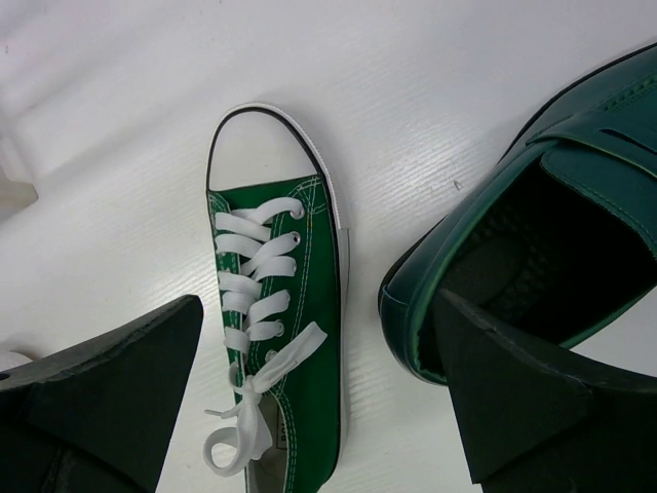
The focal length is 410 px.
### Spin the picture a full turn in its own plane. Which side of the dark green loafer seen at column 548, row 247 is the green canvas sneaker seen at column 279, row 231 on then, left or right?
Left.

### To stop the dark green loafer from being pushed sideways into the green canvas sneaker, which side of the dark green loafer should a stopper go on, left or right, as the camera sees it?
Left.

